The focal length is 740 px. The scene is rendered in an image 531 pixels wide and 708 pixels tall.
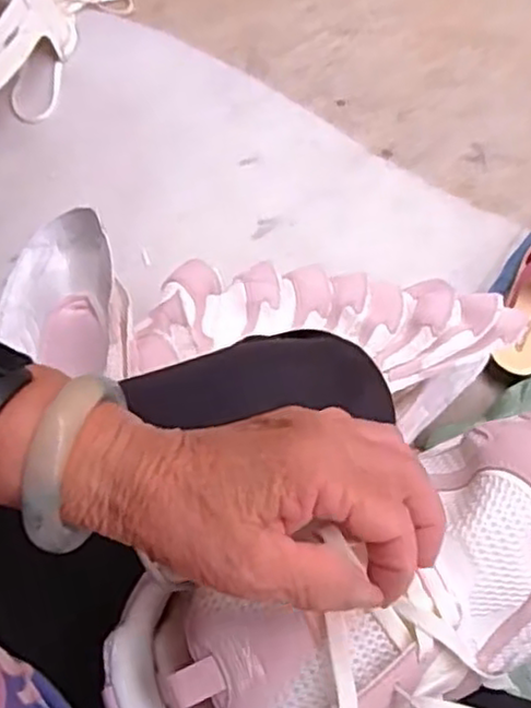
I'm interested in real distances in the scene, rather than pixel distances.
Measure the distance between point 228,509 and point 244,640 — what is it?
92 mm

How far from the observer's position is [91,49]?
104.9cm

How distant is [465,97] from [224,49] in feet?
1.056

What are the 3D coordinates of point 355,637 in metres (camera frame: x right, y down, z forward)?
(0.038, 0.121, 0.297)

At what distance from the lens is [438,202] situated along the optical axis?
943 mm

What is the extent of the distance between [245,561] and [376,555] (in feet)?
0.174

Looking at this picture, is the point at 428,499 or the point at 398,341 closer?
the point at 428,499

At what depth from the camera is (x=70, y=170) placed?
0.953 m

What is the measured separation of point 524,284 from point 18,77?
0.674 metres

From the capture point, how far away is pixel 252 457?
24.6cm

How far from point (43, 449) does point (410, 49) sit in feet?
3.094

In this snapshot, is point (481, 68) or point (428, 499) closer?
point (428, 499)

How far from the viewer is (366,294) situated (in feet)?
2.436

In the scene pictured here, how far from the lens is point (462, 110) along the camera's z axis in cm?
100.9

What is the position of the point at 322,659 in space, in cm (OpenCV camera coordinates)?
(2.4, 12.8, 29.1)

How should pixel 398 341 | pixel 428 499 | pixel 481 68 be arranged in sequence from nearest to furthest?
pixel 428 499 → pixel 398 341 → pixel 481 68

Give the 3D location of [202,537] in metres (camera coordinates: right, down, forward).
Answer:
(-0.020, 0.060, 0.235)

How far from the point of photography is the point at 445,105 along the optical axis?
101.1cm

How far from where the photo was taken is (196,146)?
0.962 metres

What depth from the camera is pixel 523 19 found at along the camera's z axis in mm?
1065

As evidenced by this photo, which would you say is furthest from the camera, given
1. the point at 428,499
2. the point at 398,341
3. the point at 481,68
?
the point at 481,68

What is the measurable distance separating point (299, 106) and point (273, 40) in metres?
0.116
